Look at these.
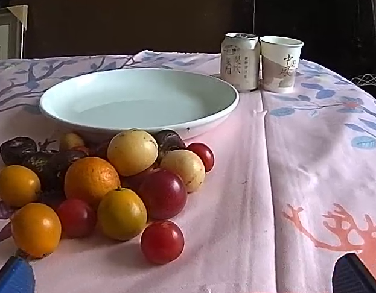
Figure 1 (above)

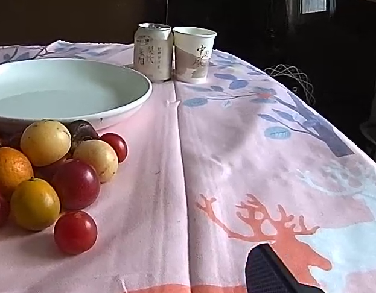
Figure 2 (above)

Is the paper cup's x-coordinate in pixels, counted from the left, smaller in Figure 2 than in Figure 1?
yes

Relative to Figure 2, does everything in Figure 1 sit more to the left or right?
right

